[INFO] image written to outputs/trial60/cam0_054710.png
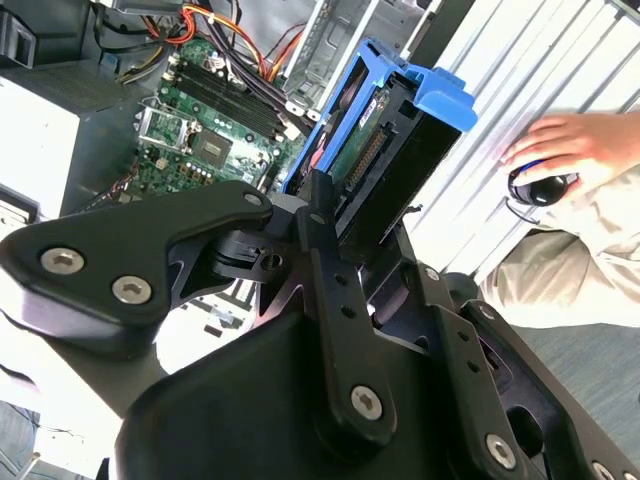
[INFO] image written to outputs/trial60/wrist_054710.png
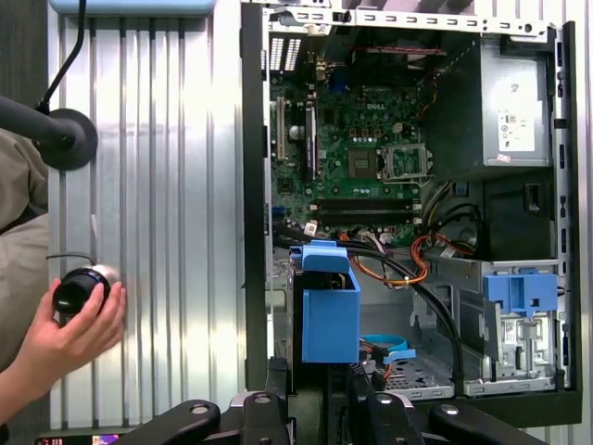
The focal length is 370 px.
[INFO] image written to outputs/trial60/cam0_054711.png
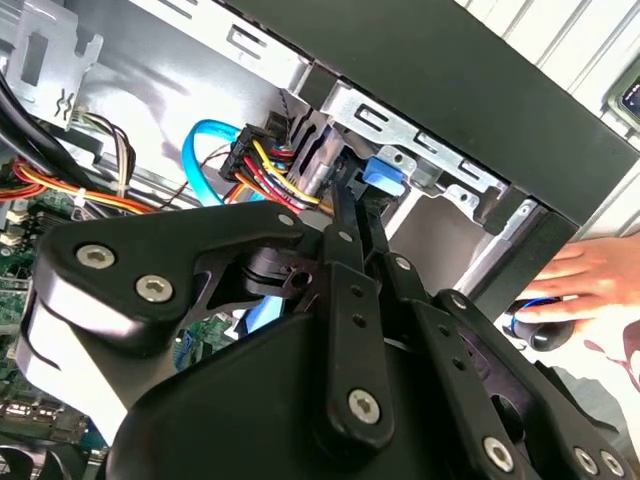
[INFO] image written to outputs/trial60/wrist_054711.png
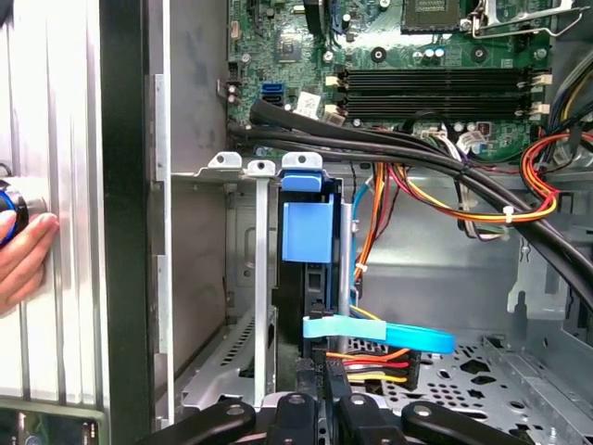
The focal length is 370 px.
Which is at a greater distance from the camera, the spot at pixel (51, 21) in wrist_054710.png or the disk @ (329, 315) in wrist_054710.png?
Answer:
The spot at pixel (51, 21) in wrist_054710.png
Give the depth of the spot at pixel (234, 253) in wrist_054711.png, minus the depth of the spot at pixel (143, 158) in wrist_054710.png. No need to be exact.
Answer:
-18 cm
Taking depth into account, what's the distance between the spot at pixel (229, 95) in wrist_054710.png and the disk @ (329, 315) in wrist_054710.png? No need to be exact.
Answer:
46 cm
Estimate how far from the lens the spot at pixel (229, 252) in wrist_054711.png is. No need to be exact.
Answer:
32 cm
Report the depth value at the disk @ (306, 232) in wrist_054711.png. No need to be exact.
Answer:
16 cm
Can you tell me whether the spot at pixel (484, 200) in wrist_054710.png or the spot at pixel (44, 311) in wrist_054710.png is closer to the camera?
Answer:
The spot at pixel (44, 311) in wrist_054710.png
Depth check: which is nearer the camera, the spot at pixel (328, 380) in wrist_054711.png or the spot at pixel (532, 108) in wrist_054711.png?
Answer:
The spot at pixel (328, 380) in wrist_054711.png
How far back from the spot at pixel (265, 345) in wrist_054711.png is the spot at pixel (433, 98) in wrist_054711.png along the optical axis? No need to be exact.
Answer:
10 cm
